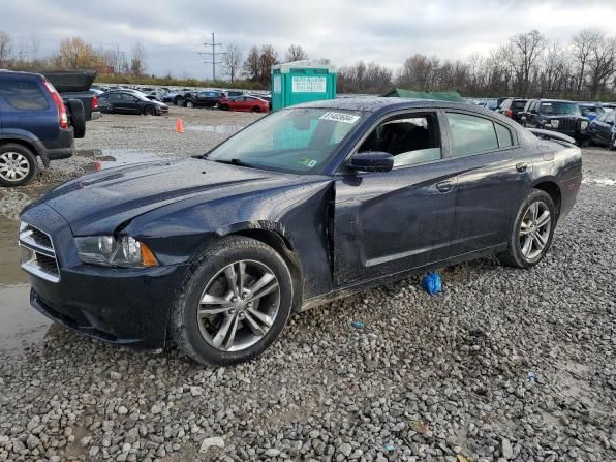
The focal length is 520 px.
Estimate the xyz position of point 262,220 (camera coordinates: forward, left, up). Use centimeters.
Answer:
(301, 27, 6)

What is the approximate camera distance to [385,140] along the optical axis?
3835 millimetres

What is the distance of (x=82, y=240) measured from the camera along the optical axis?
8.97 ft

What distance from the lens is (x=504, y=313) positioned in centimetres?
393

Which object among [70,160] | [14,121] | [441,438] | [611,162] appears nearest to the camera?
[441,438]

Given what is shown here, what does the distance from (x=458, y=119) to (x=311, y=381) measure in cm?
247

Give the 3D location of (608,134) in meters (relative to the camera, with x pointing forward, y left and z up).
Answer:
(17.47, -10.06, 3.22)

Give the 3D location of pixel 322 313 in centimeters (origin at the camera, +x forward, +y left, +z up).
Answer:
(380, -11, -61)

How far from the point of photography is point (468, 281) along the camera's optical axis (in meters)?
4.55

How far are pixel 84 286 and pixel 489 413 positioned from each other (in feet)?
7.29

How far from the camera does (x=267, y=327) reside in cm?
314

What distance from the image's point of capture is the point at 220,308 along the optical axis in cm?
295

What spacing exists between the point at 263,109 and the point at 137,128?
693 inches

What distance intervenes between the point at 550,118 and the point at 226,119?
56.1ft

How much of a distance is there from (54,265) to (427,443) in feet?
7.24

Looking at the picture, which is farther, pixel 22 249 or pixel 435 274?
pixel 435 274

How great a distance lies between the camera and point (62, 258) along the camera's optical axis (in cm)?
276

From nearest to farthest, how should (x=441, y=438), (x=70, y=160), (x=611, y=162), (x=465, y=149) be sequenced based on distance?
(x=441, y=438) → (x=465, y=149) → (x=70, y=160) → (x=611, y=162)

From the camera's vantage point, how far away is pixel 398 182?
3615 millimetres

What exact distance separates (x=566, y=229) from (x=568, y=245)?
0.76 metres

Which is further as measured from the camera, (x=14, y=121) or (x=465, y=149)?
(x=14, y=121)

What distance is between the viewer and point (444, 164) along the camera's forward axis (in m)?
3.94

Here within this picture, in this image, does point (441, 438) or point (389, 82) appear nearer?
point (441, 438)
